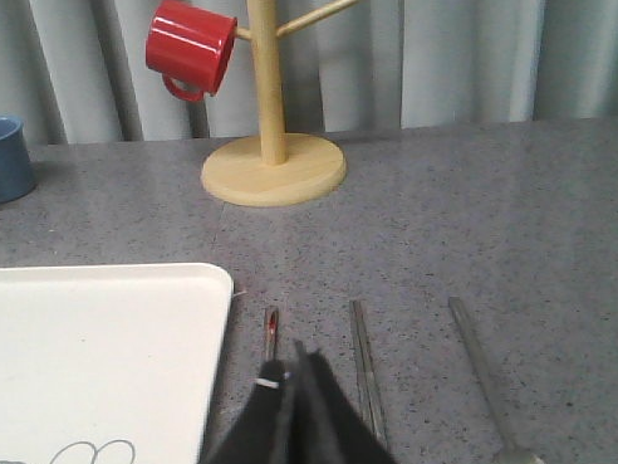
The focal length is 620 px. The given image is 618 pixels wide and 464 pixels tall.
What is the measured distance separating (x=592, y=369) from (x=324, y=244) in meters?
0.220

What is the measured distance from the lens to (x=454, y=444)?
34.4 centimetres

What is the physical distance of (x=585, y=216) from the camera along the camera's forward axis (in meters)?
0.533

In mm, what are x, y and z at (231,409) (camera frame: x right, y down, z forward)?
(-47, 107, 372)

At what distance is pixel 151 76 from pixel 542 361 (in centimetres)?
51.5

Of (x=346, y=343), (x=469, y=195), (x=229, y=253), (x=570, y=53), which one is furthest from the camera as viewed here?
(x=570, y=53)

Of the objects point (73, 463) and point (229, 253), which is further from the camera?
point (229, 253)

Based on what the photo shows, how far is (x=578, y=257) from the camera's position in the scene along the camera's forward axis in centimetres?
48.6

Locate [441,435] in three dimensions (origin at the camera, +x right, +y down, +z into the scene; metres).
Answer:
(0.074, 0.114, 0.350)

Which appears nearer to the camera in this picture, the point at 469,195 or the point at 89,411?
the point at 89,411

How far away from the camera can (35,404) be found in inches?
14.98

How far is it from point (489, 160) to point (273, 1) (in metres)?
0.264

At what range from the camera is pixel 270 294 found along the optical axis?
1.528ft

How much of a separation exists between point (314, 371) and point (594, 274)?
0.415 m

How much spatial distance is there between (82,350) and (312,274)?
0.177m

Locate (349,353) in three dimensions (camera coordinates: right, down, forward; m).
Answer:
(0.027, 0.080, 0.408)

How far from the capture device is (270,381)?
0.102 metres

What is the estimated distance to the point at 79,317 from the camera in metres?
0.451

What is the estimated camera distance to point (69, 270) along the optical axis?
0.487m

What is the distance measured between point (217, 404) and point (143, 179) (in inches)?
13.21

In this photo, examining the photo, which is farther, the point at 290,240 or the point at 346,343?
the point at 290,240

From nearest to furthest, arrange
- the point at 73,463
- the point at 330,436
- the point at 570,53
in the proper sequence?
the point at 330,436, the point at 73,463, the point at 570,53

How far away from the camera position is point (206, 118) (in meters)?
0.741
